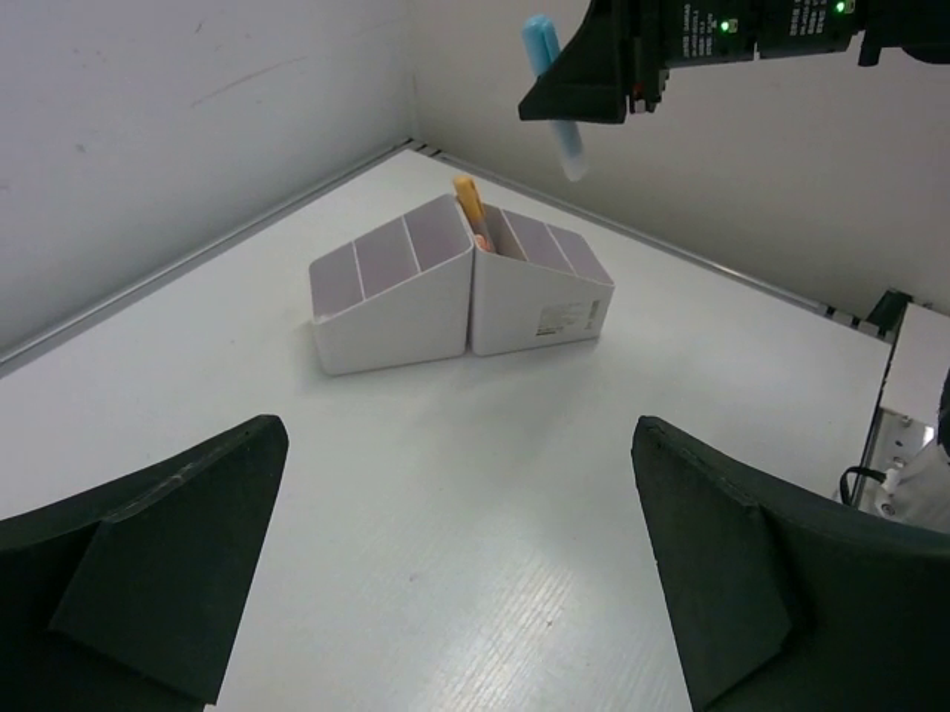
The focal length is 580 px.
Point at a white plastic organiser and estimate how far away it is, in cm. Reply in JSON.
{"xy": [391, 292], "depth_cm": 50.2}
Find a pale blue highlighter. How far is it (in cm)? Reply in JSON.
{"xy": [539, 33], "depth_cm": 39.1}
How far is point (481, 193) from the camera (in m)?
0.80
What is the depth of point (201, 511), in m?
0.11
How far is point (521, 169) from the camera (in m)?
0.89
